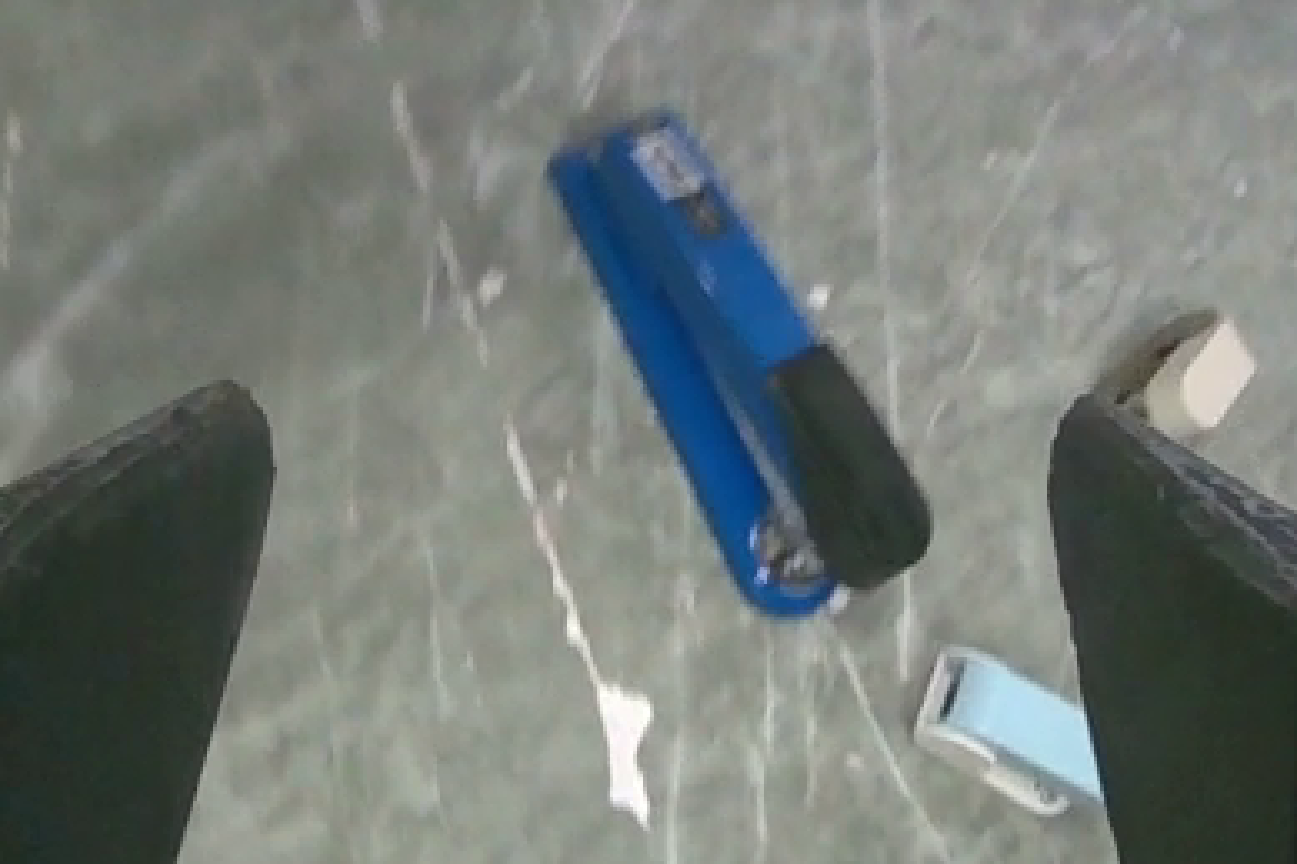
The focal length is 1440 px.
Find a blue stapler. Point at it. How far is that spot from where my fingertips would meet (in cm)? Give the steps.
Where the fingertips would meet: pixel (650, 405), depth ≈ 14.9 cm
Blue stapler: pixel (805, 492), depth ≈ 38.5 cm
Forward = object depth − fingertip depth = 38.5 − 14.9 = 23.6 cm
Right of the fingertips ≈ 3.2 cm
Down from the fingertips ≈ 5.1 cm
Total distance = √(forward² + right² + down²) = √(23.6² + 3.2² + 5.1²) = 24.4 cm
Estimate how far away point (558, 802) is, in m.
0.377
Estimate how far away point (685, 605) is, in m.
0.412
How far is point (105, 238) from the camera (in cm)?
35.9
